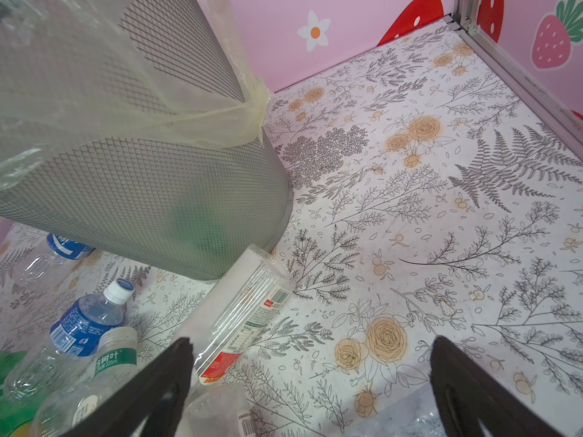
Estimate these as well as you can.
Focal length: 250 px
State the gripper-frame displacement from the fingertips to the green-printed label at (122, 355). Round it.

left 0.23 m, down 0.19 m, forward 0.13 m

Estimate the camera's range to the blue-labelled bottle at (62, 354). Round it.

approx. 0.32 m

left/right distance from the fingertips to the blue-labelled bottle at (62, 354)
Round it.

left 0.32 m

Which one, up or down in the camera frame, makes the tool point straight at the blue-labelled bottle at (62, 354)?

down

